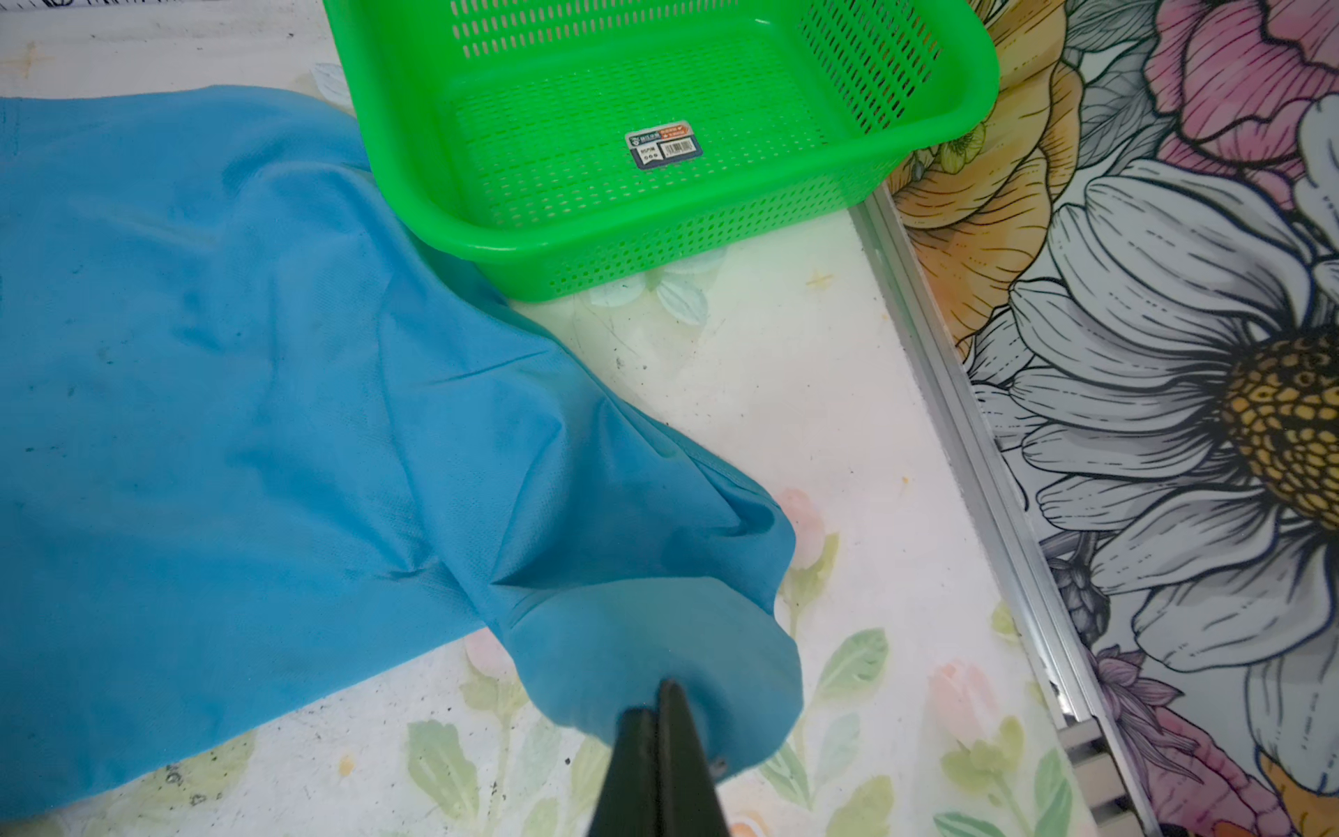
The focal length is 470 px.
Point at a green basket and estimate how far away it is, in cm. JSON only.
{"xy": [653, 86], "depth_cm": 37.9}
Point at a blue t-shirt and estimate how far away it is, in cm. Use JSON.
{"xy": [217, 362], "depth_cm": 27.9}
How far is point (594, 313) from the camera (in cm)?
32.2
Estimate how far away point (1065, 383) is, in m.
0.318
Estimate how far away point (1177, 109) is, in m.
0.241
